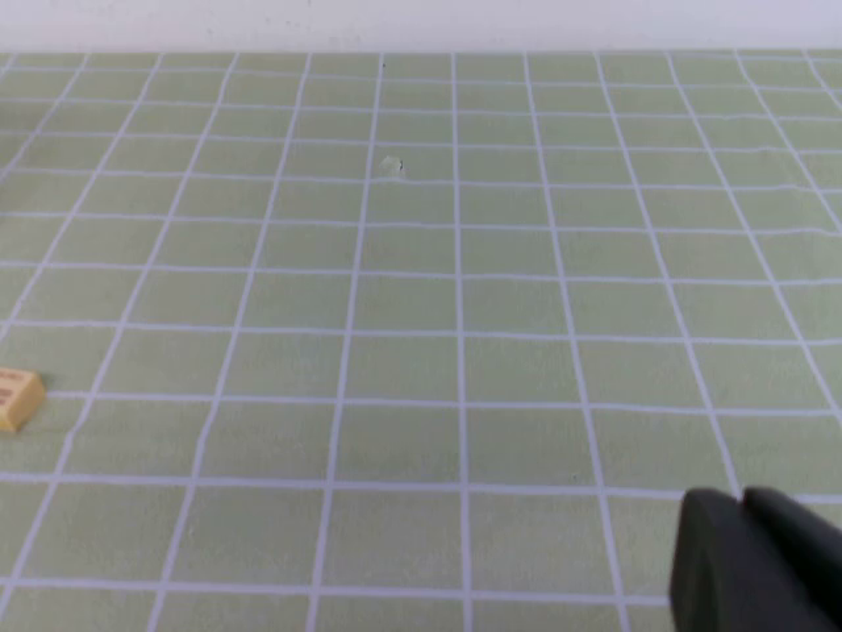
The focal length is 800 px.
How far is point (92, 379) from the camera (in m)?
0.334
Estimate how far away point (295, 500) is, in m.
0.296
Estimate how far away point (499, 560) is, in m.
0.281
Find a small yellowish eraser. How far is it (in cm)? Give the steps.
Position in the image: (21, 387)
Edge pixels: (23, 371), (23, 423)
Apparent span = 423 − 371 = 52 px
Actual span ≈ 2.0 cm
Depth = focal length × actual span / apparent span = 800 × 2.0 / 52 = 30.8 cm
